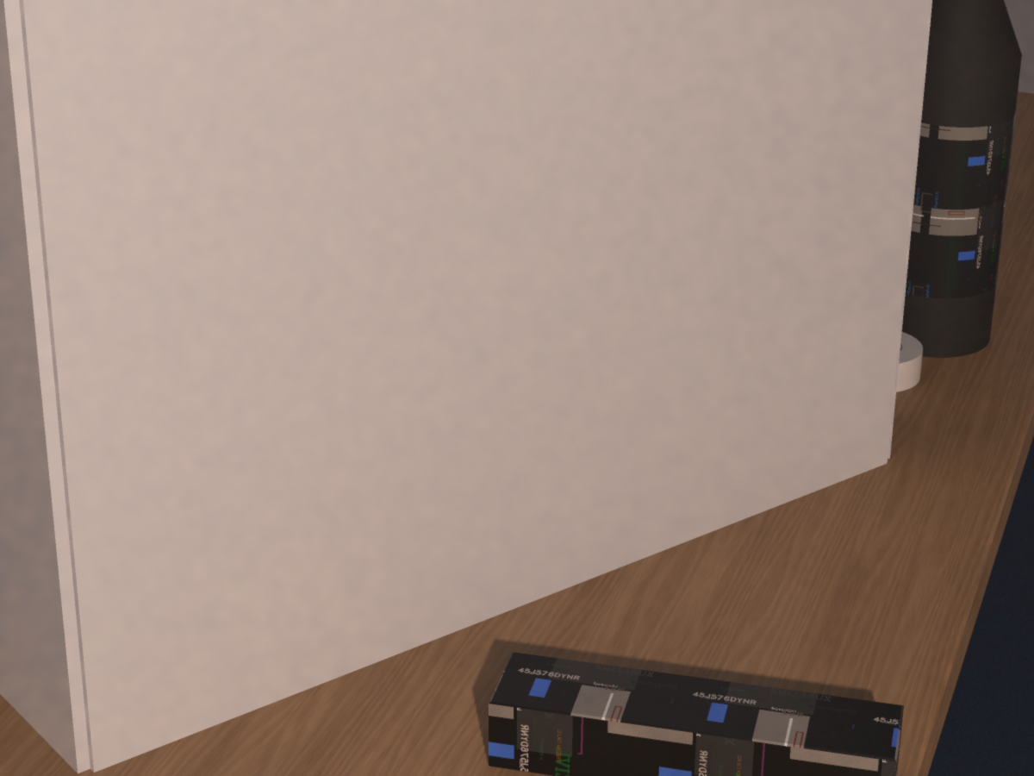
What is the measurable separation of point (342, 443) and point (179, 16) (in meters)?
0.216

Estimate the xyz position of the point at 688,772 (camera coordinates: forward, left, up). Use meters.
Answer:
(0.913, -0.073, -0.164)

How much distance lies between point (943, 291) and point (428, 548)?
0.453m

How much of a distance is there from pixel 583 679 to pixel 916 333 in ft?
1.566

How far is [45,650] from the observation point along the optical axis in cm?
92.3

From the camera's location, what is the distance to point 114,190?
836 mm

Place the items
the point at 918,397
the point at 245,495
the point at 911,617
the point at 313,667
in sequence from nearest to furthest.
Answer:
the point at 245,495 → the point at 313,667 → the point at 911,617 → the point at 918,397

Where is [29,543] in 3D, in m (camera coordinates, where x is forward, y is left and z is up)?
(0.905, 0.206, -0.066)

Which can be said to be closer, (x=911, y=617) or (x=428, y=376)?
(x=428, y=376)

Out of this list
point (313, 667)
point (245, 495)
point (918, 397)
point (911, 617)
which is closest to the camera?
point (245, 495)

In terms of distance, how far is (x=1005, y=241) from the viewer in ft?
4.971

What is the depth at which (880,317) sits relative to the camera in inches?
45.45

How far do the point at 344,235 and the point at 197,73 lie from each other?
0.348 feet

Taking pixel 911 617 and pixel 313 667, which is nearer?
pixel 313 667

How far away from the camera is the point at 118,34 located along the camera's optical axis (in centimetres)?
81.4

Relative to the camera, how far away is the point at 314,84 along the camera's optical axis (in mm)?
876

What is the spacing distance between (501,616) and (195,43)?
348 mm

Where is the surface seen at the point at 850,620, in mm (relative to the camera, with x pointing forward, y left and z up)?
(1050, -163, -114)

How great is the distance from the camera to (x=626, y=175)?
1002 millimetres

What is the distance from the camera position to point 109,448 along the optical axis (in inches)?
34.53

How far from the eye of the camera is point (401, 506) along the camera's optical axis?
98.8 centimetres

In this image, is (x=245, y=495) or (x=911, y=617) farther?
(x=911, y=617)

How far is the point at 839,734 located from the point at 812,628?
0.143m
